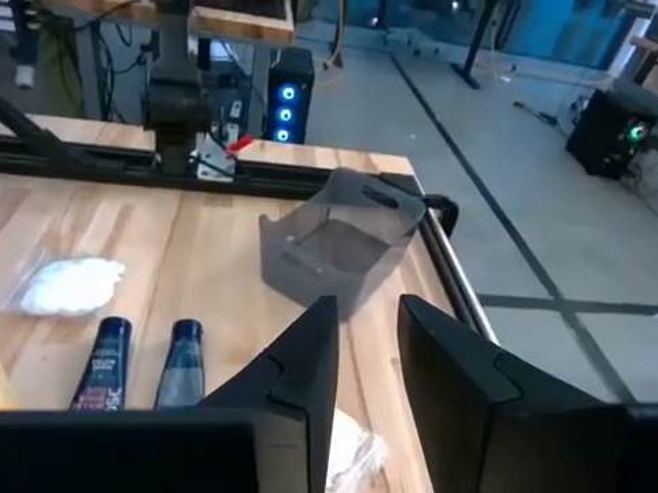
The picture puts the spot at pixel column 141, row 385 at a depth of 0.402 meters.
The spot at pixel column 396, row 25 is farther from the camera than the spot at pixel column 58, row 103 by 3.250 meters.
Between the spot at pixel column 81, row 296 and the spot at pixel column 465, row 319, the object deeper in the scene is the spot at pixel column 465, row 319.
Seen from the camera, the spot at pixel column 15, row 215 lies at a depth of 0.545 meters.
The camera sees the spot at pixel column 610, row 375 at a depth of 1.686 meters.
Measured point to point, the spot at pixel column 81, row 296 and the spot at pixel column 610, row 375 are 1.869 meters apart.
